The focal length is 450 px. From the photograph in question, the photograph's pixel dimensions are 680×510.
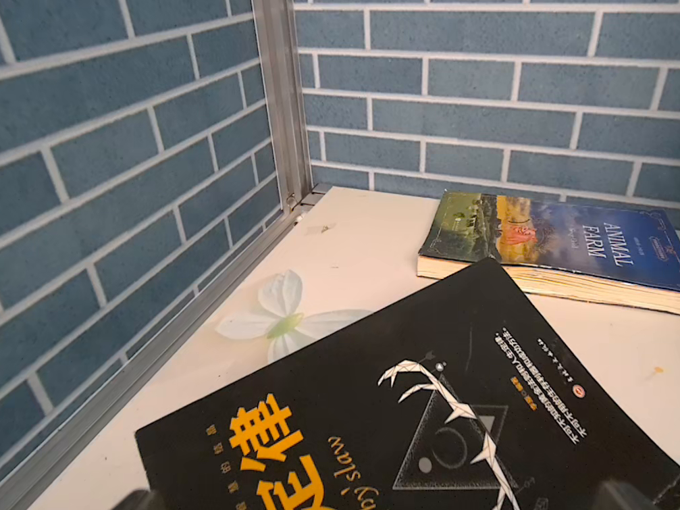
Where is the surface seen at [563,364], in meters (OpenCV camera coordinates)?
(0.120, 0.055, 0.235)

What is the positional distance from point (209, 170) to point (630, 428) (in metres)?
0.39

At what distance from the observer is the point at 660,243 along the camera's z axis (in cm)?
36.0

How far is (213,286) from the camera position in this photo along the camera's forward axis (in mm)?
402

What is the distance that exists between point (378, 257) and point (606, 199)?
25.4 cm

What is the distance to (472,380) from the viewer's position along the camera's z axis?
22.1cm

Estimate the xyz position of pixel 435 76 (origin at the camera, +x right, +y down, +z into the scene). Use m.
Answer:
(0.102, -0.176, 0.464)

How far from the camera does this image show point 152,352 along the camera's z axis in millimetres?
348

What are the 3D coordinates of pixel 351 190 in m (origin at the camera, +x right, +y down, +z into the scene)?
(0.016, -0.070, 0.521)

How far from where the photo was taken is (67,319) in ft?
1.15

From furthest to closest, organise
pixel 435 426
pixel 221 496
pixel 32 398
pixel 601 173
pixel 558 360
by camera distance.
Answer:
pixel 601 173 > pixel 32 398 > pixel 558 360 > pixel 435 426 > pixel 221 496

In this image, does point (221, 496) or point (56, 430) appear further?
point (56, 430)

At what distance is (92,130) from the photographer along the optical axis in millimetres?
340

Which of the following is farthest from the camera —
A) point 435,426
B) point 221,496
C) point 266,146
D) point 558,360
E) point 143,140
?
point 266,146

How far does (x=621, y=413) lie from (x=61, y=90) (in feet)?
1.26

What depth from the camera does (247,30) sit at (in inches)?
18.38

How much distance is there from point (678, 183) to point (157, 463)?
1.582ft

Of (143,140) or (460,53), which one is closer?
(143,140)

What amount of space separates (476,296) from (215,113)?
1.032 ft

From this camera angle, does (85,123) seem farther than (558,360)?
Yes

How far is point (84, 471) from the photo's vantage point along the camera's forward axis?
27.0 centimetres

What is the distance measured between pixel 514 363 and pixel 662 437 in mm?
93

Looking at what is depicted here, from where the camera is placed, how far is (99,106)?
1.124 ft
